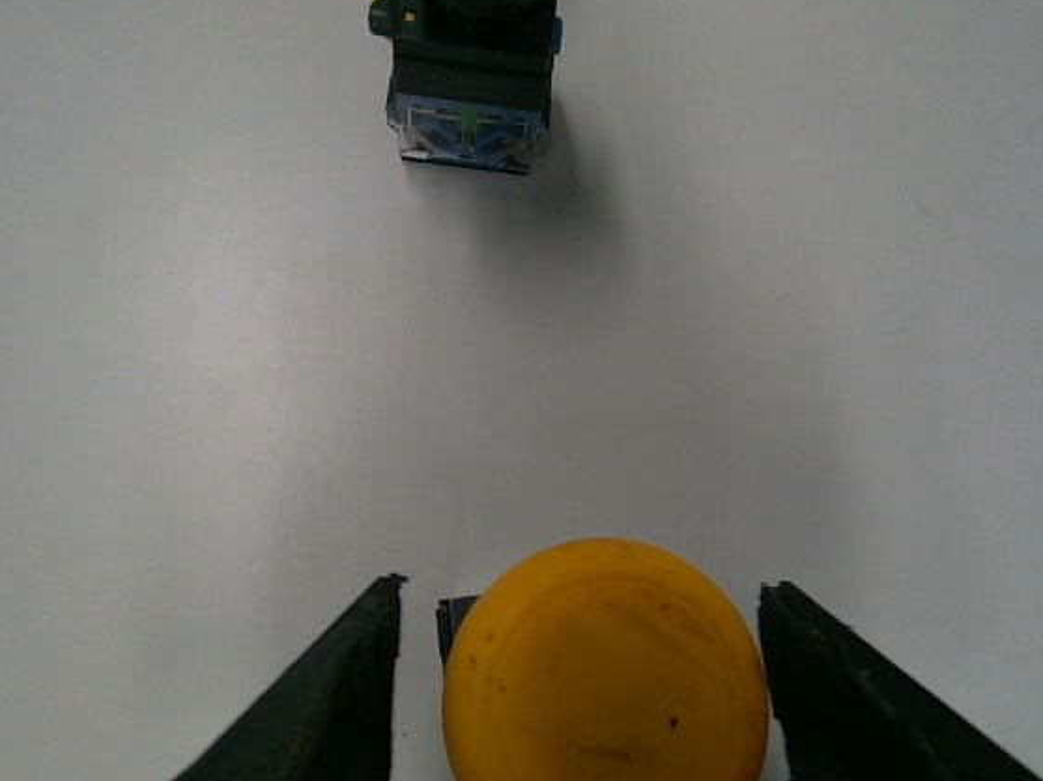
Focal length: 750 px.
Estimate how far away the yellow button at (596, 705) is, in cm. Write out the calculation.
Actual span ≈ 3.8 cm
Edges: (443, 705), (769, 705)
Apparent span = 769 − 443 = 326 px
Depth = focal length × actual span / apparent span = 750 × 3.8 / 326 = 8.7 cm
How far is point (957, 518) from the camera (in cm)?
17.5
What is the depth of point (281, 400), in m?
0.16
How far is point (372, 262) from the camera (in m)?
0.17
